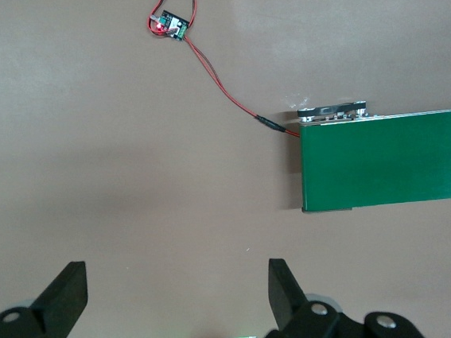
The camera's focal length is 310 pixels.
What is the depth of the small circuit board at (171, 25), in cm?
52.0
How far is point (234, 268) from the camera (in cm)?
62.7
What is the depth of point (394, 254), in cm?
61.3
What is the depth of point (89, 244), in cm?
62.4
